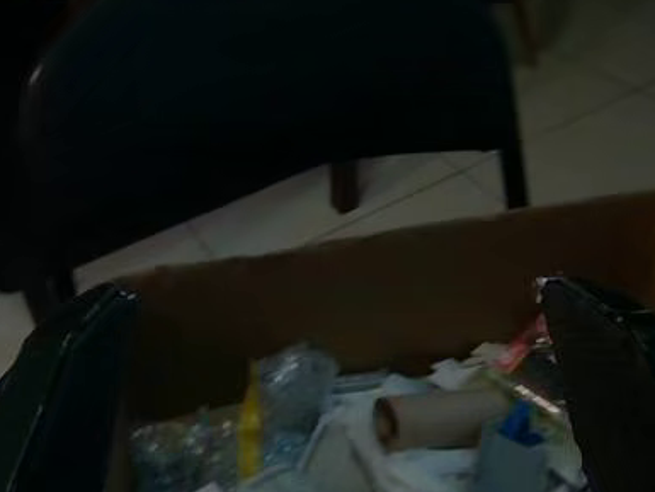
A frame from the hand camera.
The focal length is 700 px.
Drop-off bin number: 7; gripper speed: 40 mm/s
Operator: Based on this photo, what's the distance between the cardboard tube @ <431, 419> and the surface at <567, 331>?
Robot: around 43.0 cm
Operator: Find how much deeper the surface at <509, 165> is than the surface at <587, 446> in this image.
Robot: around 53.0 cm
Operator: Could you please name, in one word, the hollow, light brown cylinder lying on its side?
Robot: Tube
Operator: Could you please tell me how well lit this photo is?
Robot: The photo is quite dark and dimly lit.
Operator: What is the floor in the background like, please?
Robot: The floor is covered in pale tiles with visible joint lines.
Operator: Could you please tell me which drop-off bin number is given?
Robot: The drop-off bin number given is 7.
